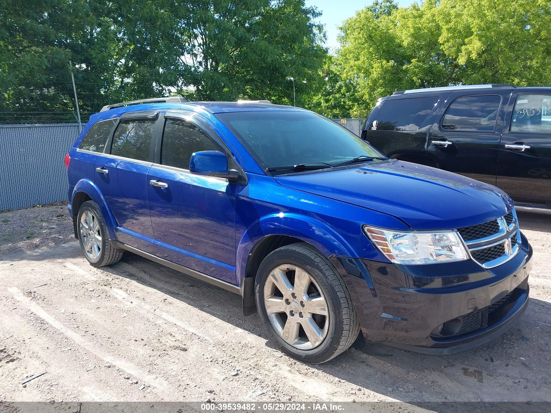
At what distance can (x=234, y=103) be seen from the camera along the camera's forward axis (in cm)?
436

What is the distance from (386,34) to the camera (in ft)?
103

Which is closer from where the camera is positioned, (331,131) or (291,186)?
(291,186)

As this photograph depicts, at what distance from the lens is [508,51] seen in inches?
952

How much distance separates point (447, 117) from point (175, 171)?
467 centimetres

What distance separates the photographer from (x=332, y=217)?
9.30ft

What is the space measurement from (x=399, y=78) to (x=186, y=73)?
1894 centimetres

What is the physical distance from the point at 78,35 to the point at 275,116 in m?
12.1

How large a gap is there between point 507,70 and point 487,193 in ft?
83.2

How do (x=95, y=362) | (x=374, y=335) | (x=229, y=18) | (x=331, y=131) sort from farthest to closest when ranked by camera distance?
(x=229, y=18) > (x=331, y=131) > (x=95, y=362) > (x=374, y=335)

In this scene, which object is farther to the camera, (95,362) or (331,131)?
(331,131)

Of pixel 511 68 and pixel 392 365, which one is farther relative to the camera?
pixel 511 68

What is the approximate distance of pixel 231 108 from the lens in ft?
13.4

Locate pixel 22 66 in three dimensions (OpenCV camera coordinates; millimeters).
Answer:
(-6649, -3694, 11789)

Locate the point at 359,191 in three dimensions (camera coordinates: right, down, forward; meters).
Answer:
(0.56, -0.10, 2.99)

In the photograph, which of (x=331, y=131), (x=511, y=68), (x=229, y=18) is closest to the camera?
(x=331, y=131)

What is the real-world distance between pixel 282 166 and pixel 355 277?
3.79ft

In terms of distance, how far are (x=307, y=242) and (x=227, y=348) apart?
3.62 ft

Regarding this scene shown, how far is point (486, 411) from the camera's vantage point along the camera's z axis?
2.56 meters

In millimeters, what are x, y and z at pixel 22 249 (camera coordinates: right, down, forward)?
(-3673, 629, 6508)

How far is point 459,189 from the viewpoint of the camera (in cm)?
321

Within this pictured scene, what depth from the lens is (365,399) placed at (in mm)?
2732

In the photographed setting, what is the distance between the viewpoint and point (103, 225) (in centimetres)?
498
